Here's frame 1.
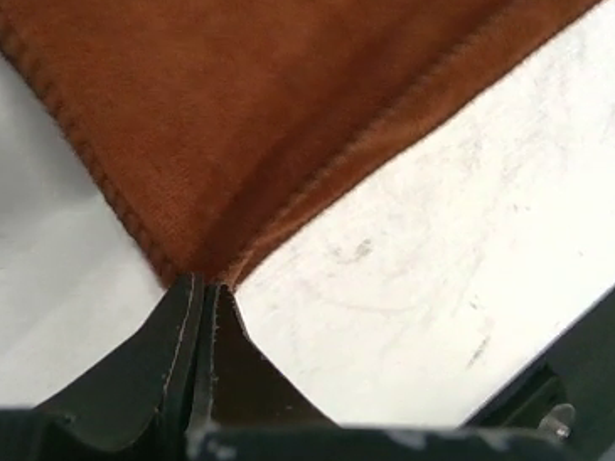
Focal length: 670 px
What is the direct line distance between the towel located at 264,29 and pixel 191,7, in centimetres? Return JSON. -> {"value_cm": 2.5}
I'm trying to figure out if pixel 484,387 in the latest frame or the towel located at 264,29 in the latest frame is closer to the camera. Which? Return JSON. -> {"value": "towel located at 264,29 in the latest frame"}
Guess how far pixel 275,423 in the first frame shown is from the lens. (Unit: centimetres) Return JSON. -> {"value_cm": 7.5}
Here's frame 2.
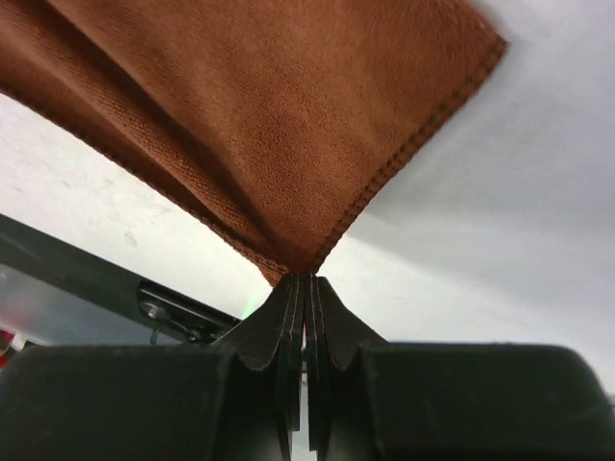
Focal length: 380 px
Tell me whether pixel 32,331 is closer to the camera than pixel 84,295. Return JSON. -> {"value": false}
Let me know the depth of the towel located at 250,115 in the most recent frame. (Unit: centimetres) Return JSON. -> {"value_cm": 14.8}
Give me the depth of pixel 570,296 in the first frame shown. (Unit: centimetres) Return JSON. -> {"value_cm": 35.5}
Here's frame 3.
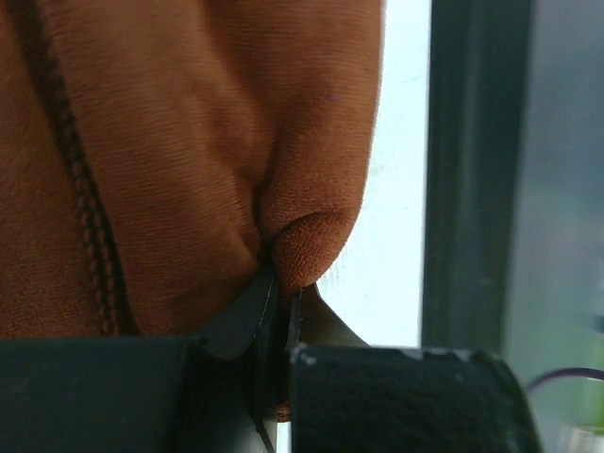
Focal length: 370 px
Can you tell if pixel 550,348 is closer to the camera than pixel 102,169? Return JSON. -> {"value": false}
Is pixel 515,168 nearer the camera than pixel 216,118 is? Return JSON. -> {"value": false}
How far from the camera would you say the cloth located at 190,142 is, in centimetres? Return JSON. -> {"value_cm": 10.8}
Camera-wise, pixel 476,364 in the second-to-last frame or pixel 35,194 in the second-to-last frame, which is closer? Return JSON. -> {"value": "pixel 476,364 in the second-to-last frame"}
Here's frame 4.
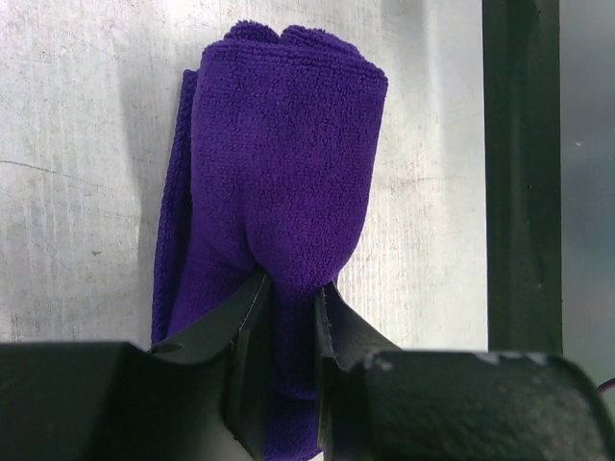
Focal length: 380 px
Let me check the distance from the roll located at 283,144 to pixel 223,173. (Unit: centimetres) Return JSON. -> {"value_cm": 2.1}
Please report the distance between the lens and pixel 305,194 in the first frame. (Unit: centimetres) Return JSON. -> {"value_cm": 21.2}
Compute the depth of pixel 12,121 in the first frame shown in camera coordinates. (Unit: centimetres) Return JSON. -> {"value_cm": 16.3}
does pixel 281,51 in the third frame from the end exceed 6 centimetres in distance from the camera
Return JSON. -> {"value": true}
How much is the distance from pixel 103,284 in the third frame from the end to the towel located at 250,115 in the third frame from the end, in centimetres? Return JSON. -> {"value_cm": 29.4}
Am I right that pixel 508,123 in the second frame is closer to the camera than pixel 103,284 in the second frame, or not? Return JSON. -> {"value": true}
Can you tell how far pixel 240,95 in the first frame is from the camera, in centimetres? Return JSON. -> {"value_cm": 19.8}
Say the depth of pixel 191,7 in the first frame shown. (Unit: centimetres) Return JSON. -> {"value_cm": 18.0}
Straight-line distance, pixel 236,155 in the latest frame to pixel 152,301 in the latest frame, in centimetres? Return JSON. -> {"value_cm": 7.2}
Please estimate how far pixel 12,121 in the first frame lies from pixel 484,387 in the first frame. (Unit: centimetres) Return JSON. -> {"value_cm": 26.4}
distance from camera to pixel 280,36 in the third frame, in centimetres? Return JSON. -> {"value_cm": 11.2}
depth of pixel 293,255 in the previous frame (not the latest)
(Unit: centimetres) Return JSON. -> {"value_cm": 12.6}
